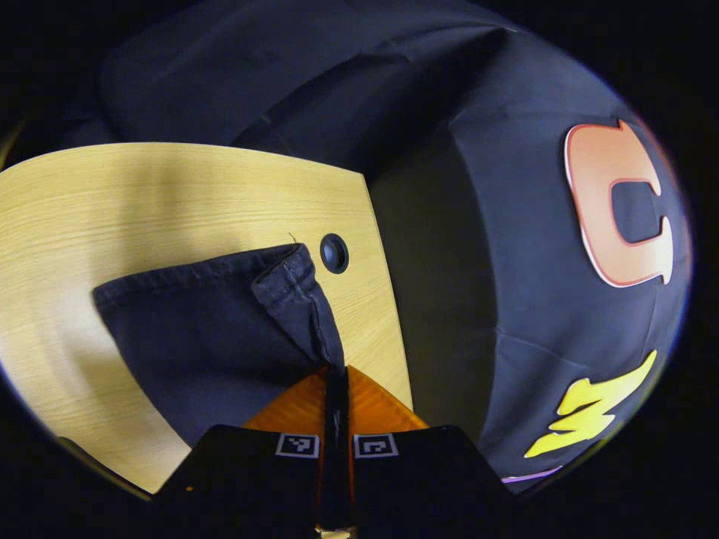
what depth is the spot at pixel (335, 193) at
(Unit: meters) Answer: 0.322
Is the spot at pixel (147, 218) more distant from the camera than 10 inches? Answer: Nope.
